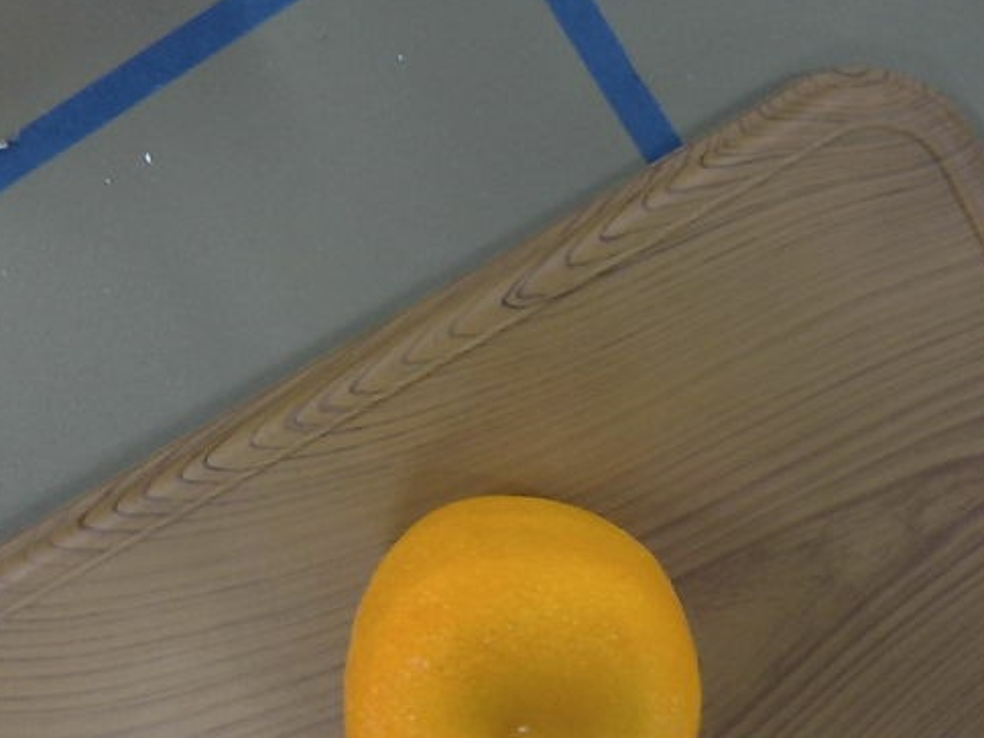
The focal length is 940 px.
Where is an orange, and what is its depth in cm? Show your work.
Location: (525, 625)
Edge pixels: (354, 616), (686, 616)
Apparent span = 686 - 354 = 332 px
Actual span ≈ 6.8 cm
Depth = focal length * actual span / apparent span = 940 * 6.8 / 332 = 19.3 cm
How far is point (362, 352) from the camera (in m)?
0.225
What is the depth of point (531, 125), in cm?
23.1
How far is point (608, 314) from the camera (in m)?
0.221
